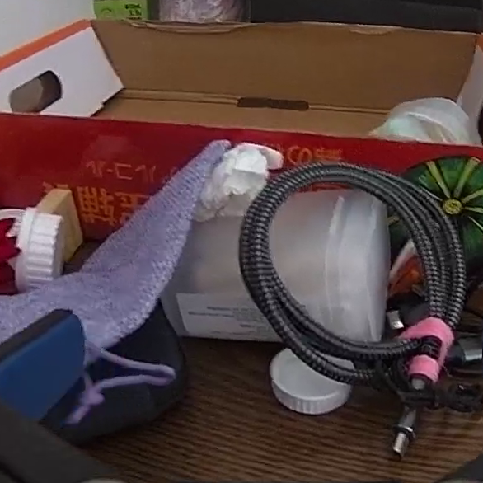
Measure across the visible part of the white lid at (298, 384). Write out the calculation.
Real span ≈ 2.9 cm
Opposite edges: (269, 367), (337, 408)
Span in pixels = √((337 - 269)² + (408 - 367)²) = 79 px
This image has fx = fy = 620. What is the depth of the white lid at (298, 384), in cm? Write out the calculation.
Distance from the camera = focal length · real span / span in pixels = 620 · 2.9 / 79 = 22.8 cm
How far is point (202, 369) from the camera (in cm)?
23.0
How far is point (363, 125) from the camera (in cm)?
46.5
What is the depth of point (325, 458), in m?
0.191
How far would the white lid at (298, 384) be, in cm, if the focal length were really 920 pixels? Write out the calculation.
Distance from the camera = focal length · real span / span in pixels = 920 · 2.9 / 79 = 33.8 cm
